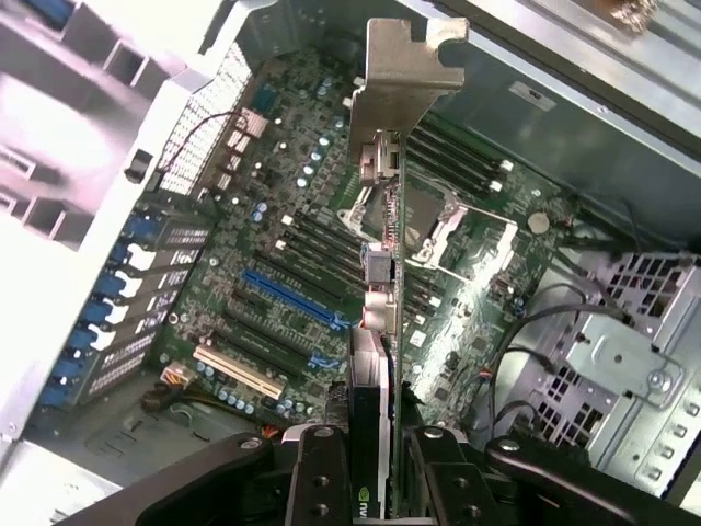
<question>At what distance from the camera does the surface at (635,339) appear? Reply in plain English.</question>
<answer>The camera sees the surface at (635,339) at a depth of 32.0 centimeters.</answer>
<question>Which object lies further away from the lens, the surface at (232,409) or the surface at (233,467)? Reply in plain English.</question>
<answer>Measured from the camera, the farther of the surface at (232,409) and the surface at (233,467) is the surface at (232,409).</answer>
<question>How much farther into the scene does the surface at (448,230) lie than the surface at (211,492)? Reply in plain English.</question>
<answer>Subtracting the depth of the surface at (211,492) from that of the surface at (448,230) gives 29.7 centimeters.</answer>
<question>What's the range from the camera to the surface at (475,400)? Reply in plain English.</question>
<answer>The camera is separated from the surface at (475,400) by 40.7 centimeters.</answer>
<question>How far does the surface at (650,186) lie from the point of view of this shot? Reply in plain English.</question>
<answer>Along the camera's viewing axis, the surface at (650,186) is 29.8 centimeters out.</answer>
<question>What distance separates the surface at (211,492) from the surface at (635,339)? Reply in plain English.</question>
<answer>From the surface at (211,492) to the surface at (635,339) it is 33.7 centimeters.</answer>
